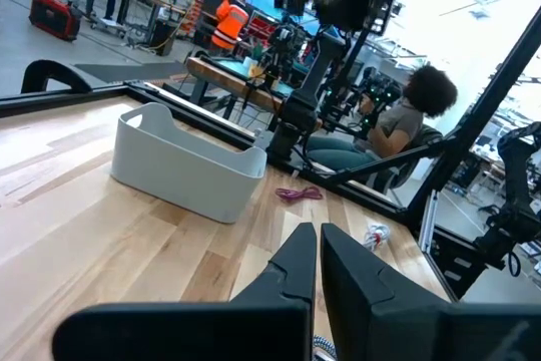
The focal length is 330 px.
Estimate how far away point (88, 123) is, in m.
0.54
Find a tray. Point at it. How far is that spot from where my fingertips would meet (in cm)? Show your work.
Where the fingertips would meet: at (325, 239), depth: about 11.0 cm
Tray: at (182, 164), depth: about 41.8 cm
Ahead = object depth - fingertip depth = 41.8 - 11.0 = 30.8 cm
Right of the fingertips: about -15.6 cm
Down from the fingertips: about -4.2 cm
Total distance = sqrt(ahead^2 + right^2 + down^2) = sqrt(30.8^2 + (-15.6)^2 + (-4.2)^2) = 34.8 cm
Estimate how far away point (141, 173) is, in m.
0.43
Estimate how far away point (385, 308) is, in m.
0.06
